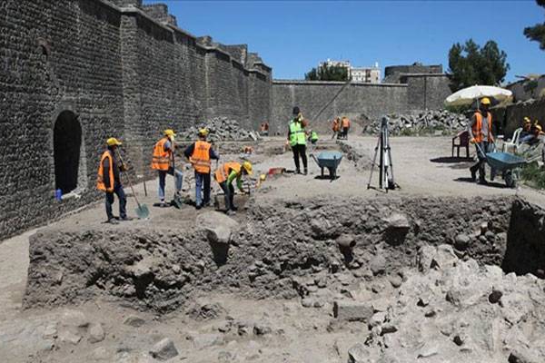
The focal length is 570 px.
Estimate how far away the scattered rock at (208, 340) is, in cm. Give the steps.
Edges: (193, 342), (223, 337)
Physical span ≈ 37.6 cm
Span in pixels = √((223 − 193)² + (342 − 337)²) = 30 px
Distance from the camera = focal length × physical span / span in pixels = 570 × 37.6 / 30 = 714.4 cm
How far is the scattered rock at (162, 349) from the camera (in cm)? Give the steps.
Edges: (150, 354), (174, 342)
Physical span ≈ 31.4 cm
Span in pixels = √((174 − 150)² + (354 − 342)²) = 27 px
Distance from the camera = focal length × physical span / span in pixels = 570 × 31.4 / 27 = 662.9 cm
